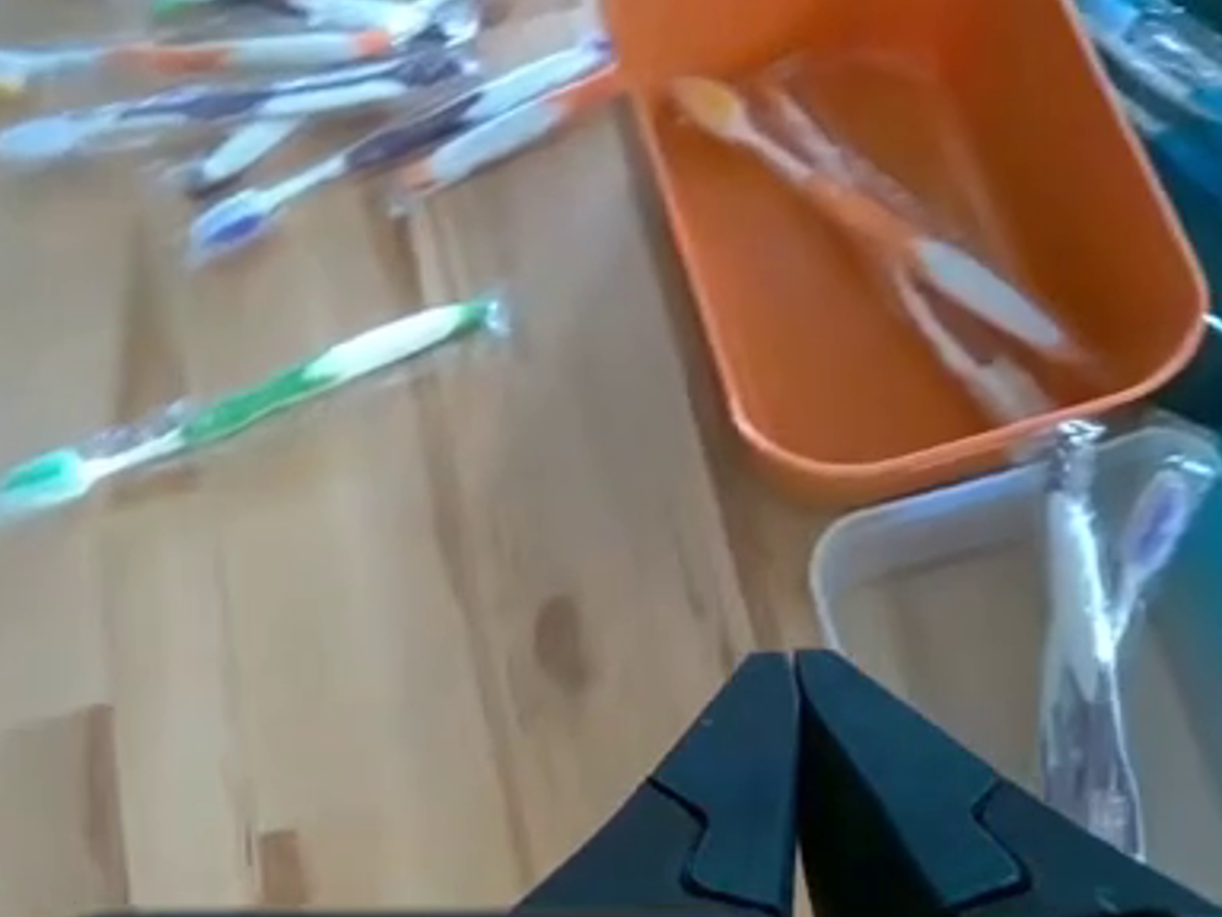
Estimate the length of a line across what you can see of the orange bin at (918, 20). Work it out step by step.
Physical size ≈ 15.4 cm
Edges: (681, 248), (1110, 108)
Size in pixels = √((1110 − 681)² + (248 − 108)²) = 451 px
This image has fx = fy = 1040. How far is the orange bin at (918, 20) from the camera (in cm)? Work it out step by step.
Depth = focal length × physical size / size in pixels = 1040 × 15.4 / 451 = 35.5 cm
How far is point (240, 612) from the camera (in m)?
0.36
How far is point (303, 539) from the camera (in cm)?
36.8
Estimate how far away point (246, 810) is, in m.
0.34
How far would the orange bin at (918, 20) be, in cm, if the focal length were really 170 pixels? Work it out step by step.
Depth = focal length × physical size / size in pixels = 170 × 15.4 / 451 = 5.8 cm
